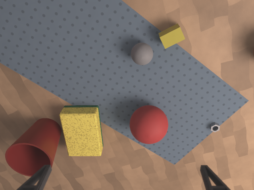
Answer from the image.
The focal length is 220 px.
The nut at pixel column 214, row 129 is at a depth of 420 mm.
The z-distance from the camera to the cup at pixel column 32, row 155 is 420 mm.
From the lens, the surface at column 211, row 14 is about 326 mm away.
Going straight from the block at pixel column 171, row 36 to the sponge at pixel column 82, row 130 covers 223 mm.
Of the block at pixel column 171, row 36 and the sponge at pixel column 82, row 130, nearest the camera position is the block.
The range from the camera to the surface at column 92, row 13 is 336 mm.
The scene depth at the ball at pixel column 141, row 53 is 327 mm.
